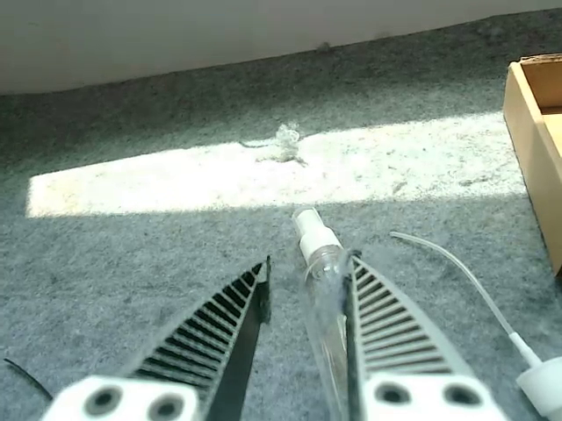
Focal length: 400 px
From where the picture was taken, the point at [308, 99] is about 37 cm away.
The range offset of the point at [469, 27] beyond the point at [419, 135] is 9 cm.
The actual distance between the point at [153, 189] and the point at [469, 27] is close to 34 cm.
